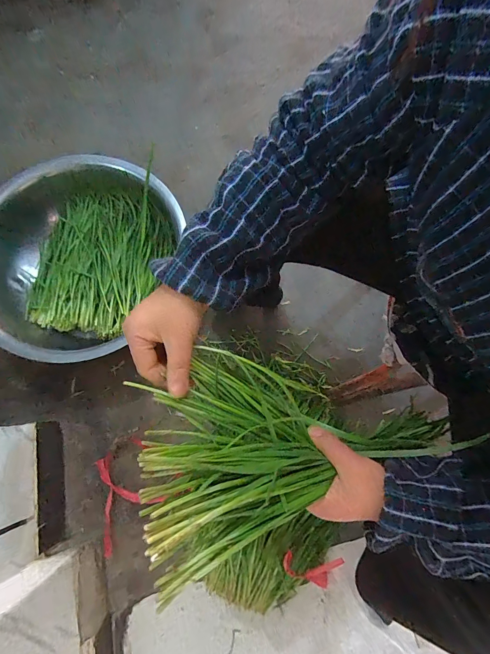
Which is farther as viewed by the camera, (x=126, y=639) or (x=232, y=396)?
(x=126, y=639)

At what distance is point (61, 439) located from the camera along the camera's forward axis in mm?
757

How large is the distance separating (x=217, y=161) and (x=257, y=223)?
80.9 centimetres

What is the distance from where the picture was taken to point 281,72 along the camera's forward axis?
1090 mm

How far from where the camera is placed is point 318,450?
12.58 inches

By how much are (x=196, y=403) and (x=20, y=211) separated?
33.00 inches

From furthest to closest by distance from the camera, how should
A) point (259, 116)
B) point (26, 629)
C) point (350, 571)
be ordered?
point (259, 116) > point (350, 571) > point (26, 629)

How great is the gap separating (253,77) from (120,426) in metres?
1.125

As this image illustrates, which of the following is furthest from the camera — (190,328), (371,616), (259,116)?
(259,116)

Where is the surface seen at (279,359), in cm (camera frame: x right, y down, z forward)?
(8.7, 8.1, 81.3)

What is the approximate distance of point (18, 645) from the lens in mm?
443

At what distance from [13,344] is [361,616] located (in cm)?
85.9

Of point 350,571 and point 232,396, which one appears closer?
point 232,396

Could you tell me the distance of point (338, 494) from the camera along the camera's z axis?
304 millimetres

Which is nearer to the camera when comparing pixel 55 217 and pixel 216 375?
pixel 216 375

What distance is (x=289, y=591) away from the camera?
647 millimetres

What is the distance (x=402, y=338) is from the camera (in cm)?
52.6

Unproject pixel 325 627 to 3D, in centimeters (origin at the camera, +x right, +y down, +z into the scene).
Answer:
(15.7, 58.4, 63.2)

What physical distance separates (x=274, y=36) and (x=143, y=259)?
97.4 cm

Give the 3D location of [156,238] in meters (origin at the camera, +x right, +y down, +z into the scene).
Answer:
(-0.222, -0.222, 0.811)

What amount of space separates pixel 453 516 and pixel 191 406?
0.243m

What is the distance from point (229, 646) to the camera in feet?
2.158

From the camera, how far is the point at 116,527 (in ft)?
2.297
